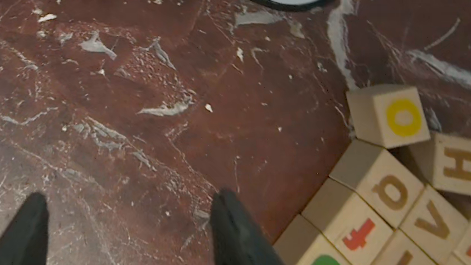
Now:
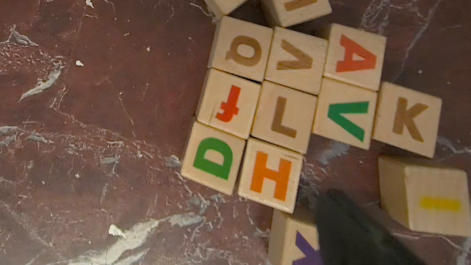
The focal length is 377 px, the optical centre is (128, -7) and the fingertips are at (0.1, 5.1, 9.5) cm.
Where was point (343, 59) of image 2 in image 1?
out of view
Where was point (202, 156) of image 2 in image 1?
out of view
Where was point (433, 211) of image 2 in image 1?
out of view
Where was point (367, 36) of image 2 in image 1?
out of view
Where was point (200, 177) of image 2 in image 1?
out of view
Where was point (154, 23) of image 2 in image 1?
[294, 106]
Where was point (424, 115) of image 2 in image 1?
out of view
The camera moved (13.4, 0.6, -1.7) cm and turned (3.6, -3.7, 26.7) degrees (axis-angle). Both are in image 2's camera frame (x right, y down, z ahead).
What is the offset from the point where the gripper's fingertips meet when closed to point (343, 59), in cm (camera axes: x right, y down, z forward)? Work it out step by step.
Same point in image 1: out of view, so can't triangulate
Depth ≈ 21.2 cm
Right of the camera ≈ 12.1 cm
Down from the camera ≈ 3.5 cm
Offset = (right, down, depth) - fingertips = (12.1, 3.5, 21.2) - (0.1, 5.1, 9.5) = (12.0, -1.6, 11.7) cm
Between the fingers? no
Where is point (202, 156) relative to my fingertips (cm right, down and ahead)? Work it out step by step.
Same point in image 1: out of view, so can't triangulate
Depth ≈ 21.3 cm
Right of the camera ≈ 4.2 cm
Down from the camera ≈ 8.6 cm
Offset = (right, down, depth) - fingertips = (4.2, 8.6, 21.3) - (0.1, 5.1, 9.5) = (4.1, 3.5, 11.8) cm
Between the fingers? no
